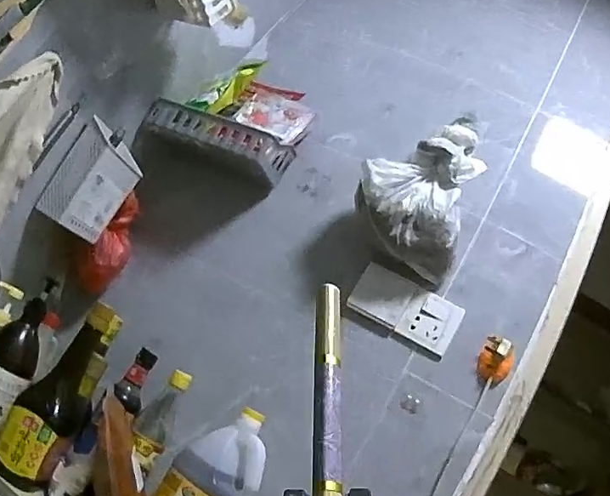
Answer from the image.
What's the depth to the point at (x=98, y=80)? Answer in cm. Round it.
75 centimeters
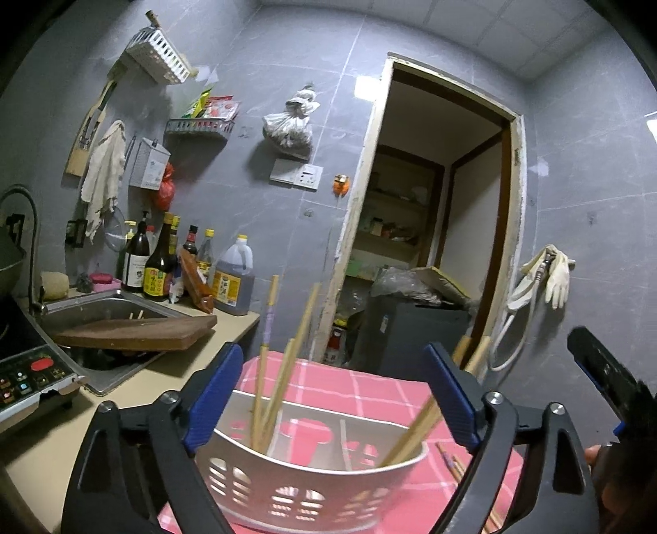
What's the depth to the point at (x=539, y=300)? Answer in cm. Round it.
78 centimeters
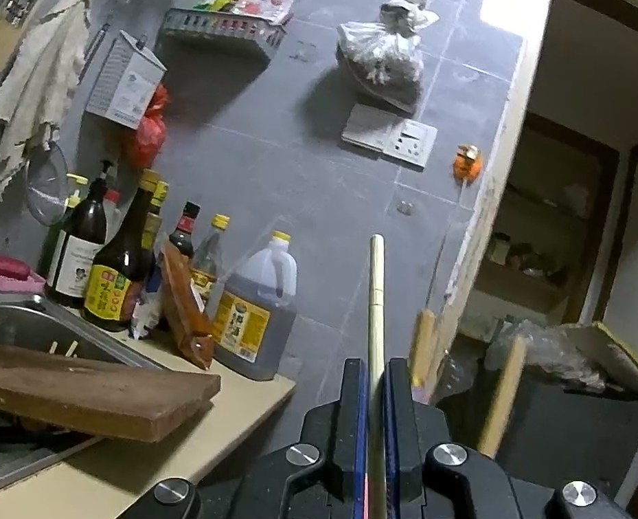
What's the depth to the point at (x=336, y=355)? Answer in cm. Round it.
78 centimeters
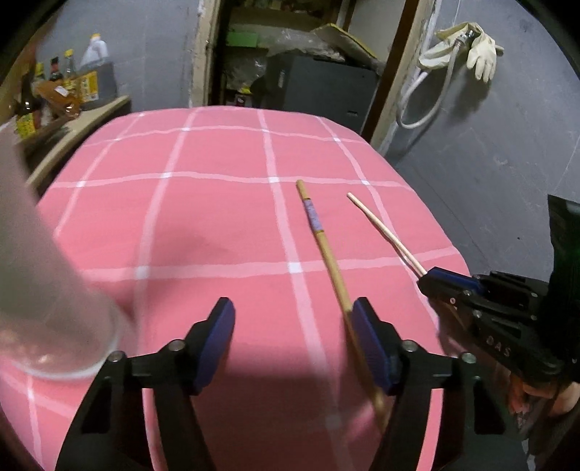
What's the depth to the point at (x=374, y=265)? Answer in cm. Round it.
17 centimeters
